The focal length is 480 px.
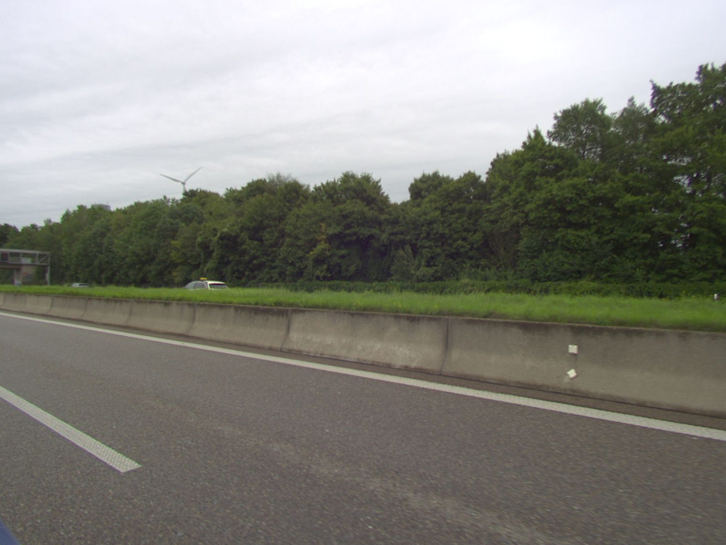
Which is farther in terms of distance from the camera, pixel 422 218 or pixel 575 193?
pixel 422 218

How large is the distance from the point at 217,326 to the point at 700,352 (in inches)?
349

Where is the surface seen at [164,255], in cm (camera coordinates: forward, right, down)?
(7395, -3127, -260)

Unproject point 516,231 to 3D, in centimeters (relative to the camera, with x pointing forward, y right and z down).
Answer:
(4115, 1317, -341)

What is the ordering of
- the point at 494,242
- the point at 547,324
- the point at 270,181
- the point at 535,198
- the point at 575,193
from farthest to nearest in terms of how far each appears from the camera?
1. the point at 270,181
2. the point at 494,242
3. the point at 535,198
4. the point at 575,193
5. the point at 547,324

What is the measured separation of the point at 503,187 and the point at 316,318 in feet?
116

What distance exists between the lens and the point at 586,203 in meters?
33.9

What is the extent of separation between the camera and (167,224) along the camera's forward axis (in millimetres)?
73951

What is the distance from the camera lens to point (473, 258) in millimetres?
42393

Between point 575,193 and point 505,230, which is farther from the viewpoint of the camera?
point 505,230

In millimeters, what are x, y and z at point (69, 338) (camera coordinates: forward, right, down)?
(11840, -7422, 1617)

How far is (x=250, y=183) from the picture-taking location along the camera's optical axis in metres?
75.8

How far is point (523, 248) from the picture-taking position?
36.9 meters

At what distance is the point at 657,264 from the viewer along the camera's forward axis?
32.1 metres

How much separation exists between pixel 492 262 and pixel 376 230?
15052 mm

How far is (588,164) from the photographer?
3568 centimetres

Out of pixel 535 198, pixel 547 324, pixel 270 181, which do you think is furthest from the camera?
pixel 270 181

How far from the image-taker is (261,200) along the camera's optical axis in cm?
6359

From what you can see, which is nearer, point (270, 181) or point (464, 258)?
point (464, 258)

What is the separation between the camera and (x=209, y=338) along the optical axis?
10.6 metres

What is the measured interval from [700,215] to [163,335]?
3075 cm

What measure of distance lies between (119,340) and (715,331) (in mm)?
11466

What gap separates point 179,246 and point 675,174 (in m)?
62.1
